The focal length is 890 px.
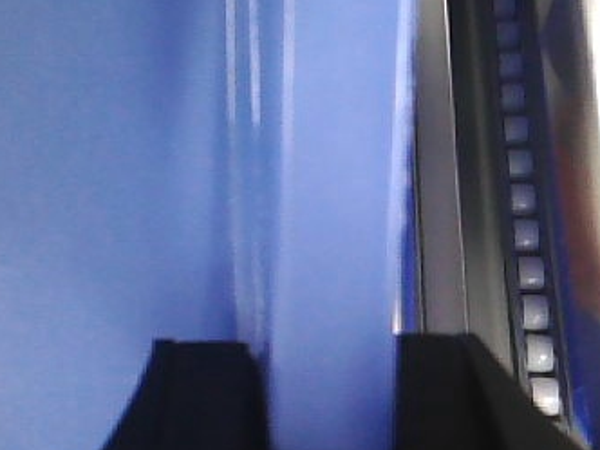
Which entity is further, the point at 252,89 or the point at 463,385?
the point at 252,89

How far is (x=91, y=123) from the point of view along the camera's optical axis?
0.208m

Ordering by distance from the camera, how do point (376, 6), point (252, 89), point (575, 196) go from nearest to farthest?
point (376, 6) < point (252, 89) < point (575, 196)

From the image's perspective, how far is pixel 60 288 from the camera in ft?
0.668

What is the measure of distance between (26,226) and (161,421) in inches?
4.80

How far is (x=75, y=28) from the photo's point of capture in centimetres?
21.0

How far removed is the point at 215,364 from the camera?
4.05 inches

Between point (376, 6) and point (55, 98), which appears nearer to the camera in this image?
point (376, 6)

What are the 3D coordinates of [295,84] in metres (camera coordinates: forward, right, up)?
(0.096, -0.001, 0.015)

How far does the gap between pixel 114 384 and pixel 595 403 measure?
0.115 metres

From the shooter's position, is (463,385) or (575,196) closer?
(463,385)

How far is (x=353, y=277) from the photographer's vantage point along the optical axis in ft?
0.320

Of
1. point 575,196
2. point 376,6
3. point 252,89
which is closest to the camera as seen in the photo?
point 376,6

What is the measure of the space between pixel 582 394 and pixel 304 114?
0.162m

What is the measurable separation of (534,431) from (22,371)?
140 mm

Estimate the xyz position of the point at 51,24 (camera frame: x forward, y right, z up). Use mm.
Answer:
(210, -58, 47)

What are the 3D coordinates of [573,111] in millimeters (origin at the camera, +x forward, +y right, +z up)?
(231, 71, 30)

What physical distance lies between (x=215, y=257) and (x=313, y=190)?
10.7 centimetres

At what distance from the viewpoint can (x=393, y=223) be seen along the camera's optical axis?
0.319ft

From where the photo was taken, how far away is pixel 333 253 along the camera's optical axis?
0.320ft

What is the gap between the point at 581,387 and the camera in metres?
0.232

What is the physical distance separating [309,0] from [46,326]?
0.130 m

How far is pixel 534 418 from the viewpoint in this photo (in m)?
0.093
